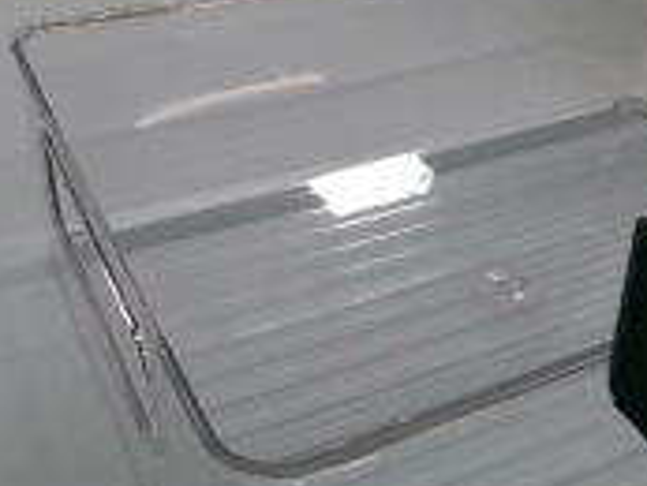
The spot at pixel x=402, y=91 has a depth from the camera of 35.7 cm.
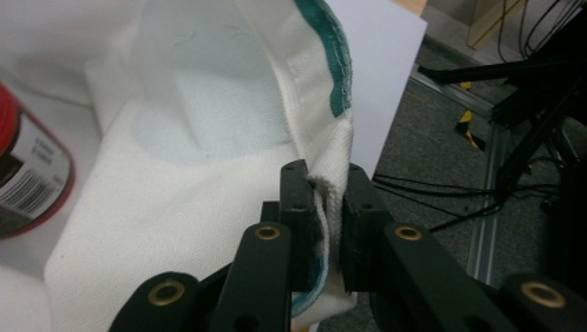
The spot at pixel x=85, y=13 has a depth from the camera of 16.5 cm.
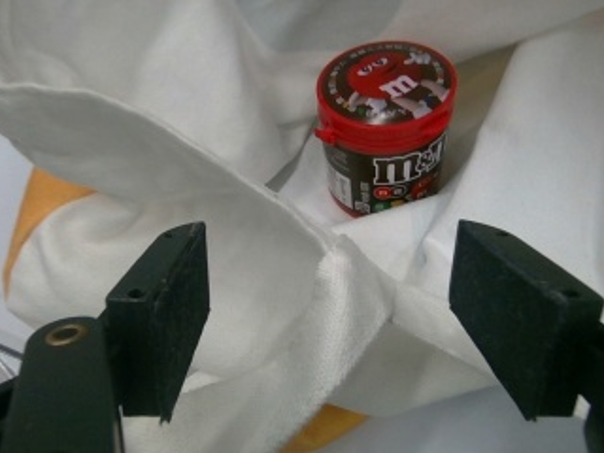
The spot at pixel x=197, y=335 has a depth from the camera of 8.9 cm.
